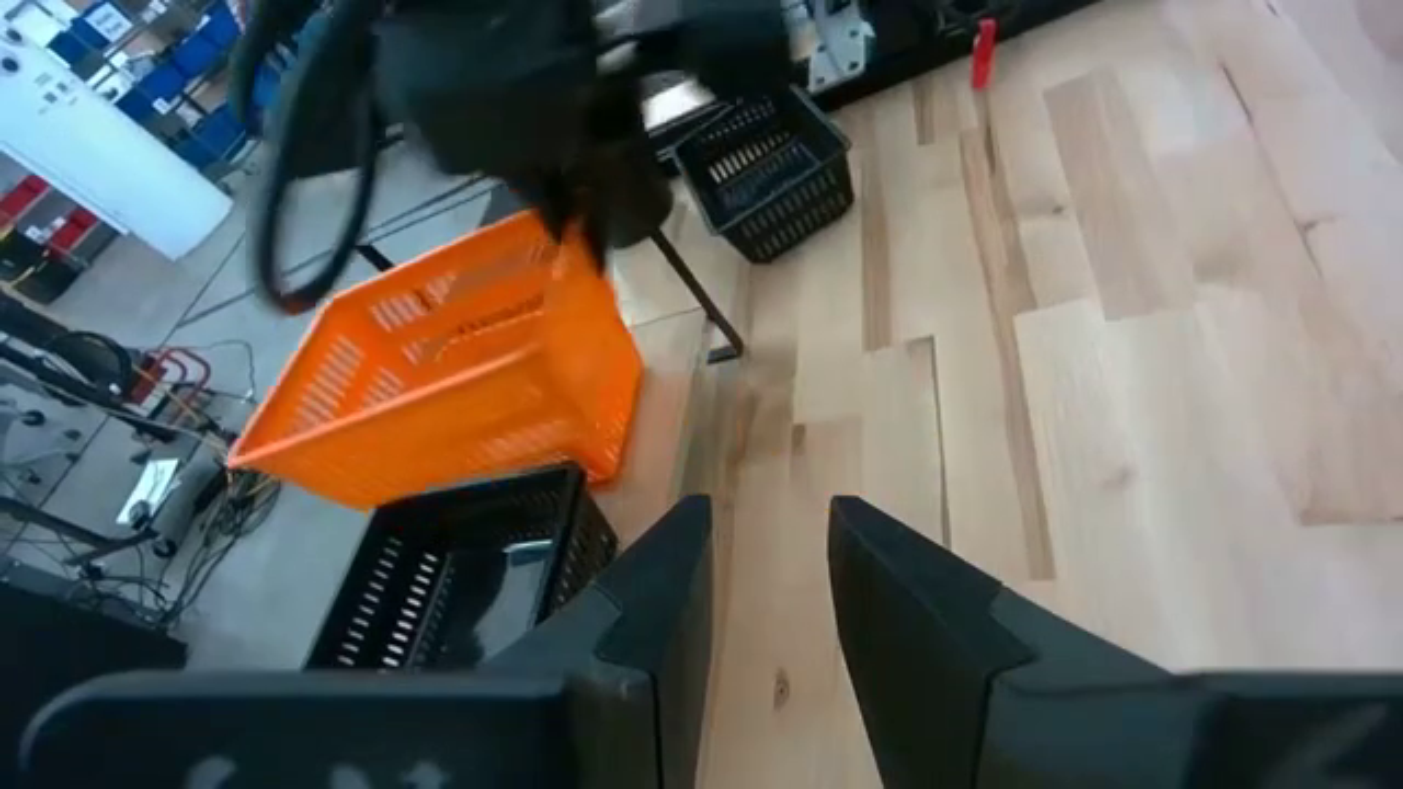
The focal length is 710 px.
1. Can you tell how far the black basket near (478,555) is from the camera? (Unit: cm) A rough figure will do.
Estimated at 42 centimeters.
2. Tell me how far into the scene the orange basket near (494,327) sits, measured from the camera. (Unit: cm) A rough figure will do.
About 46 centimeters.
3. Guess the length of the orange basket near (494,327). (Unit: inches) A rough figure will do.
Approximately 8 inches.
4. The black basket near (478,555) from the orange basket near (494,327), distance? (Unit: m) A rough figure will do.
roughly 0.14 meters
